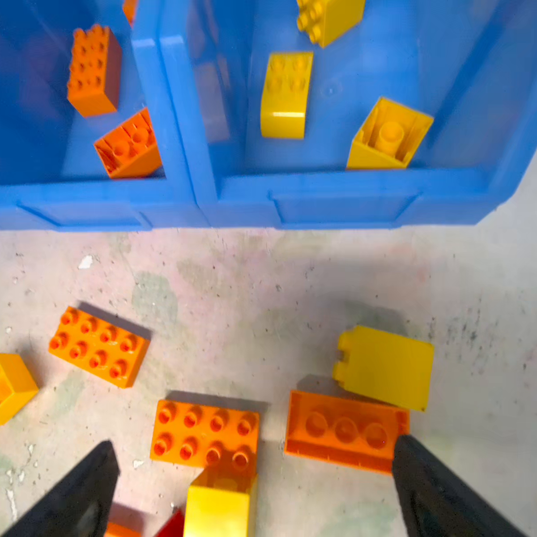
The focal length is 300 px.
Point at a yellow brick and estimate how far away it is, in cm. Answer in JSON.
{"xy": [395, 127], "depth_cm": 17.0}
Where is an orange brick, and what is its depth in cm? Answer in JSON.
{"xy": [91, 343], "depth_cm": 20.9}
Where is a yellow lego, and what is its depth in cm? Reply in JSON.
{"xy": [383, 370], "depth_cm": 15.7}
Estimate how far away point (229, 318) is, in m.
0.207
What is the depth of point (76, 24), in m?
0.263
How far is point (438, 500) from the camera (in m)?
0.071
